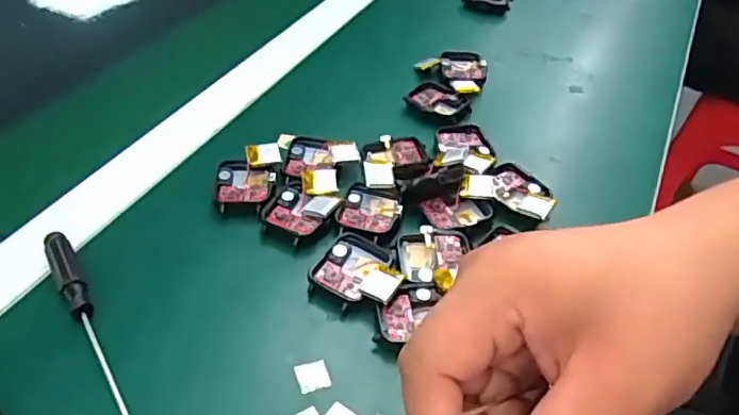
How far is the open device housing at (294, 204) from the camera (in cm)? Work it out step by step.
Opposite edges: (275, 195), (314, 232)
True size ~ 3.4 cm
Size in pixels = sqrt((314 - 275)**2 + (232 - 195)**2) = 54 px
Focal length ~ 600 px
Distance = focal length * true size / size in pixels = 600 * 3.4 / 54 = 37.8 cm
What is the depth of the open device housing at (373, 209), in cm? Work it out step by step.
Opposite edges: (342, 203), (399, 218)
True size ~ 3.7 cm
Size in pixels = sqrt((399 - 342)**2 + (218 - 203)**2) = 59 px
Distance = focal length * true size / size in pixels = 600 * 3.7 / 59 = 37.6 cm
